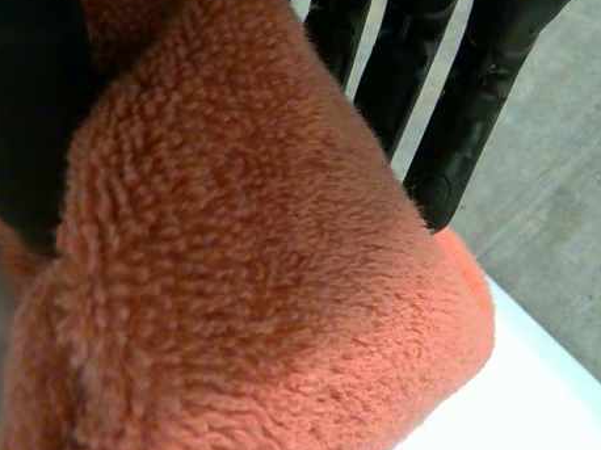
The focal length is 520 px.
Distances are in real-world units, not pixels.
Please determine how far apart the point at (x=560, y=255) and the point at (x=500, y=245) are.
2.4 in
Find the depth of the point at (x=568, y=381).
16.8 in
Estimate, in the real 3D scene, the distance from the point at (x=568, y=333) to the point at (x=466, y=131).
20.0 in
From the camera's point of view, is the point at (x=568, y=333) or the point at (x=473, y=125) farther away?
the point at (x=568, y=333)
